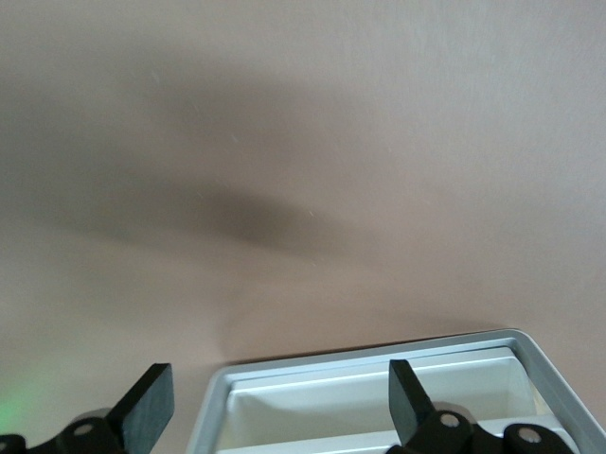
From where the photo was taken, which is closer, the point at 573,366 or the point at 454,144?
the point at 454,144

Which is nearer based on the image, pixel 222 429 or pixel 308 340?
pixel 222 429

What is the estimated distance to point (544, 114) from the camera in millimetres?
240

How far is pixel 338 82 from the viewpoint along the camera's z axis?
238 millimetres

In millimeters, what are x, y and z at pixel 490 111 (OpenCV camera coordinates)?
(121, -79, 240)

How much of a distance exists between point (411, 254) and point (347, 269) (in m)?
0.052

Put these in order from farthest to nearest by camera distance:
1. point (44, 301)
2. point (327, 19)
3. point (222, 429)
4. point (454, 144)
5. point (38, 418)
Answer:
1. point (38, 418)
2. point (44, 301)
3. point (222, 429)
4. point (454, 144)
5. point (327, 19)

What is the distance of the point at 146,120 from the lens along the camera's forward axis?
0.835 ft

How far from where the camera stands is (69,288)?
1.065 ft

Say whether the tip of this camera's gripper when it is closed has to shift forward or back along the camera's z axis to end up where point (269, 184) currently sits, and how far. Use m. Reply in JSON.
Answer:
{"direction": "forward", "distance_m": 0.107}

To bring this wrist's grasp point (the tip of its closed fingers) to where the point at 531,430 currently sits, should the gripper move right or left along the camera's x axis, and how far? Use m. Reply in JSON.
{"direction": "right", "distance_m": 0.069}

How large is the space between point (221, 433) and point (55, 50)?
0.305m

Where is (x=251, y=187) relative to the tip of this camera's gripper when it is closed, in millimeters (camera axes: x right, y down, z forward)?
(-30, -95, 109)

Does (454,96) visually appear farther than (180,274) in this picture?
No

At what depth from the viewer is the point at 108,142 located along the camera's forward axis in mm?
263

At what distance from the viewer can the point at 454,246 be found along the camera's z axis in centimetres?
28.6

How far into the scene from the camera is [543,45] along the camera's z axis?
0.728ft

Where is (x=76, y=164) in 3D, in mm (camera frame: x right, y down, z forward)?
(-172, -50, 272)

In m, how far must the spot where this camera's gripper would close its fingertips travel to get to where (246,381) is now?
0.194

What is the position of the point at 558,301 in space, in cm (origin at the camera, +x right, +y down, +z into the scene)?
(21.1, 5.9, 30.4)

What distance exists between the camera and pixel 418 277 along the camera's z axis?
0.986 feet

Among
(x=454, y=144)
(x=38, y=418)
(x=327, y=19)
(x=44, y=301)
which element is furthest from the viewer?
(x=38, y=418)

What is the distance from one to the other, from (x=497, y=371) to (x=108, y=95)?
367 mm

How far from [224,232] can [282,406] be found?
0.566ft

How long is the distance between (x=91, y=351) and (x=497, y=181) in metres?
0.394

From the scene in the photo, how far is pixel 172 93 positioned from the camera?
246 mm

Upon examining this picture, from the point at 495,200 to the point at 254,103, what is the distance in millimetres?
186
